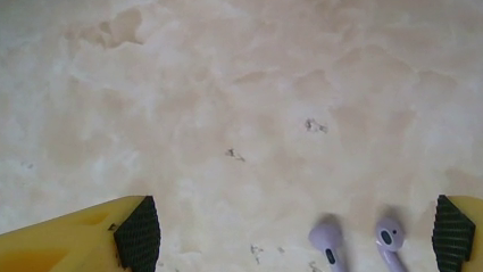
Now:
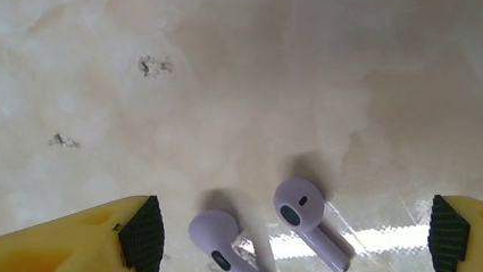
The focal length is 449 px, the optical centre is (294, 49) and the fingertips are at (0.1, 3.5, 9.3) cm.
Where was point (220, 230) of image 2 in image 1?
[332, 238]
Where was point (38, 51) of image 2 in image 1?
[237, 94]
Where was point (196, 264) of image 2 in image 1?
[302, 259]
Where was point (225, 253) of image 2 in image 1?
[334, 252]
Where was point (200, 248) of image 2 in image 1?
[314, 246]
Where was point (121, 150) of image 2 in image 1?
[273, 172]
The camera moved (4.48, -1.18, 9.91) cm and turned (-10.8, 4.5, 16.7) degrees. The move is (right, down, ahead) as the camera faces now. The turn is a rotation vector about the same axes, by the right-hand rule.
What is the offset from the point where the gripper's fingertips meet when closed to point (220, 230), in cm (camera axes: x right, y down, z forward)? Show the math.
Match in image 1: (332, 238)
Lens distortion: small
Corrected for the turn = (332, 238) rotated by (10.8, -4.5, -16.7) degrees = (333, 132)
Disparity in x = 333 - 220 = 113 px
Pixels from centre = 333 - 294 = 39 px
Depth = (focal length · move right - pixels from centre · move ahead) / disparity = (449 · 4.48 - 39 · 9.91) / 113 = (2011.52 - 386.49) / 113 = 1625.03 / 113 = 14.4 cm
Right of the camera = (x - centre x) · depth / focal length = (220 - 294) · 14.4 / 449 = -2.4 cm
Down from the camera = (y - centre y) · depth / focal length = (230 - 49) · 14.4 / 449 = 5.8 cm
Offset = (right, down, depth) - fingertips = (-2.4, 5.8, 14.4) - (0.1, 3.5, 9.3) = (-2.5, 2.3, 5.1) cm
Would the fingertips close on that exact spot? no
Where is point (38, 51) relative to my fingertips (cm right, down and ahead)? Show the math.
Match in image 1: (237, 94)
Lens distortion: small
Corrected for the turn = (237, 94) rotated by (10.8, -4.5, -16.7) degrees = (205, 30)
Disparity in x = 205 - 38 = 167 px
Pixels from centre = 205 - 294 = -89 px
Depth = (focal length · move right - pixels from centre · move ahead) / disparity = (449 · 4.48 - (-89) · 9.91) / 167 = (2011.52 - (-881.99)) / 167 = 2893.51 / 167 = 17.3 cm
Right of the camera = (x - centre x) · depth / focal length = (38 - 294) · 17.3 / 449 = -9.9 cm
Down from the camera = (y - centre y) · depth / focal length = (51 - 49) · 17.3 / 449 = 0.1 cm
Offset = (right, down, depth) - fingertips = (-9.9, 0.1, 17.3) - (0.1, 3.5, 9.3) = (-10.0, -3.4, 8.0) cm
Would the fingertips close on that exact spot? no
